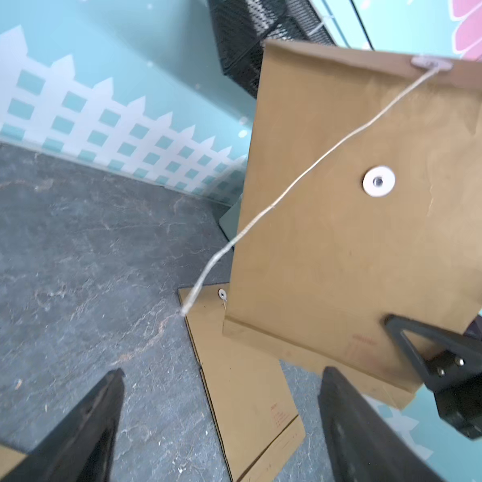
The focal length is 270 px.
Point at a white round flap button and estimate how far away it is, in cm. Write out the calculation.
Location: (380, 177)
Edges: (368, 171), (389, 192)
Span in the image = sqrt((389 - 368)^2 + (192 - 171)^2) = 30 px
Physical span ≈ 2.5 cm
Depth = focal length * physical span / span in the image = 270 * 2.5 / 30 = 22.5 cm
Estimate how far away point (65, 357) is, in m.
0.35
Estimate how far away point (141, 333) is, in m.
0.44
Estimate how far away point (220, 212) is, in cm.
77.7
